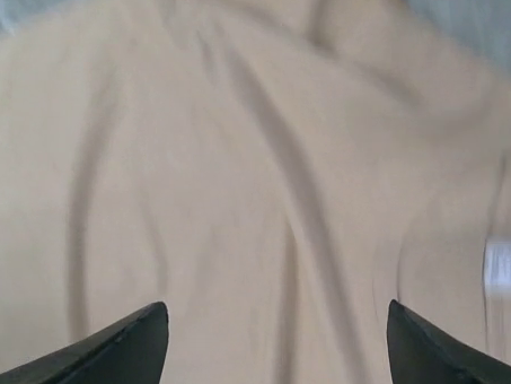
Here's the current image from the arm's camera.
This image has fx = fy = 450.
Operator: Vertically in the image, from the little white label at (509, 260) to the tan cloth at (275, 164): up or down?
Robot: Up.
Operator: The tan cloth at (275, 164) is the destination. Which way should the little white label at (509, 260) be pushed: left or right?
Robot: Left.
